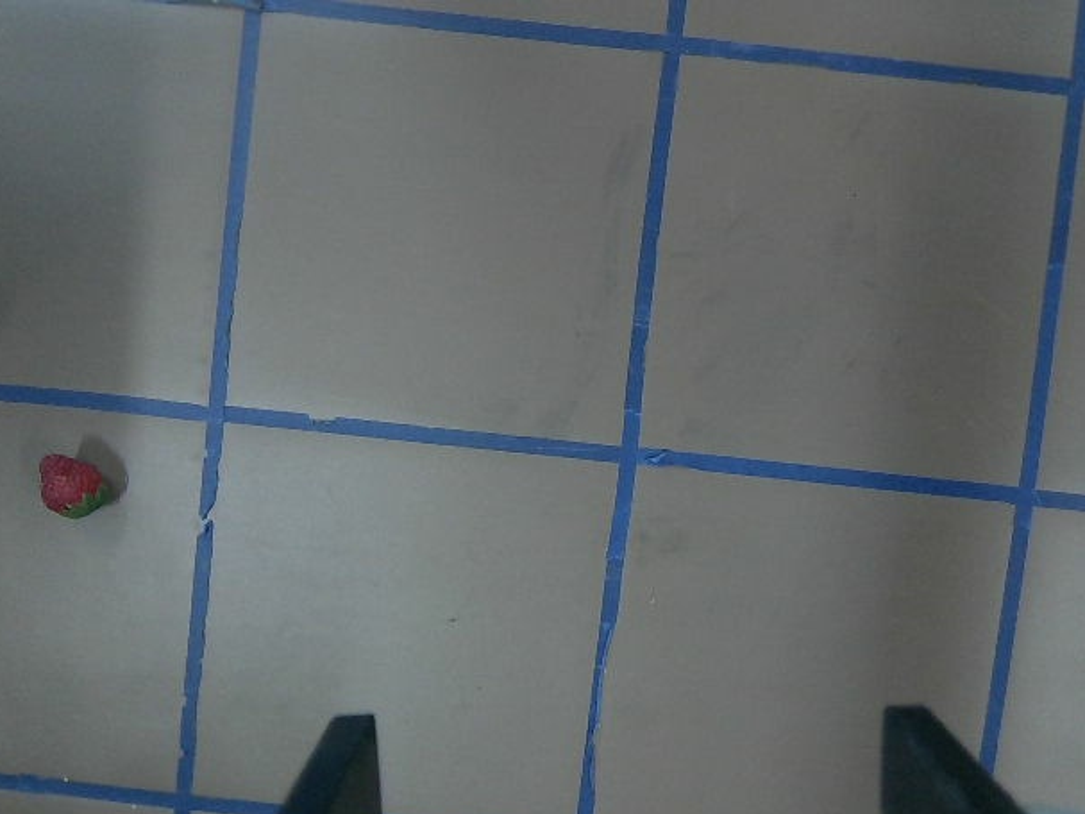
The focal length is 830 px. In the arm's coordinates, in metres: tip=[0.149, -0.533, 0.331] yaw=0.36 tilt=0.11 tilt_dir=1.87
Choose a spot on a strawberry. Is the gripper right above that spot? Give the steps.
Strawberry: pixel (72, 483)
Where the gripper would land: (586, 534)
Offset right in the image ≈ -0.285 m
Offset up in the image ≈ 0.038 m
Image right, in the arm's axes = (cos(yaw), sin(yaw)) = (cos(0.36), sin(0.36)) = (0.936, 0.352)
Image up, in the arm's axes = (-sin(yaw), cos(yaw)) = (-0.352, 0.936)
Move = offset right × image right + offset up × image up = -0.285 × (0.936, 0.352) + 0.038 × (-0.352, 0.936) = (-0.280, -0.065) m
New position = tip + move = (0.149, -0.533) + (-0.280, -0.065) = (-0.131, -0.598) m
Distance to move = √((-0.280)² + (-0.065)²) = 0.287 m
Lined up (within 0.02 m)? 0.287 ≥ 0.02, so no
